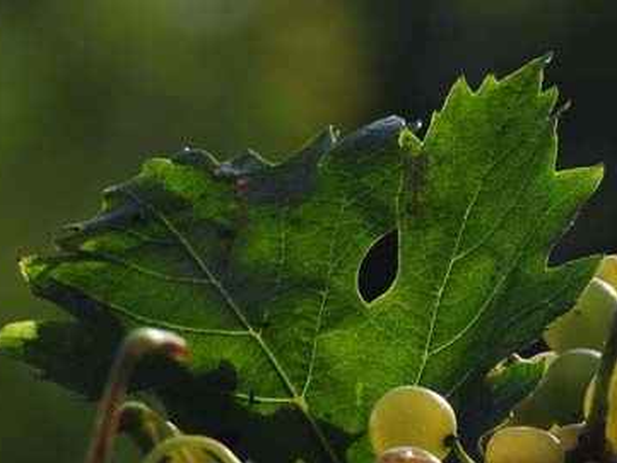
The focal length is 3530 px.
Query: I'm wondering how far the grape stem at pixel 605,378 is from the grape leaf at pixel 305,279. A rough figure will do. Use a full sentence.
Result: In the real scene, the grape leaf at pixel 305,279 and the grape stem at pixel 605,378 are separated by 4 inches, point to point.
Query: How far does the grape stem at pixel 605,378 lie from the point of view of this shot? A rough figure will do. Use a full sentence.
Result: In this image, the depth of the grape stem at pixel 605,378 is roughly 23 inches.
Query: If I'm looking through this camera, how far away is the grape leaf at pixel 305,279? A rough figure will do. Use a full sentence.
Result: Measured from the camera, the grape leaf at pixel 305,279 is 27 inches away.
Query: Find the distance between the surface at 142,243 and the camera. A rough figure will do. Answer in a sentence.
Result: The camera's distance to the surface at 142,243 comes out to 26 inches.
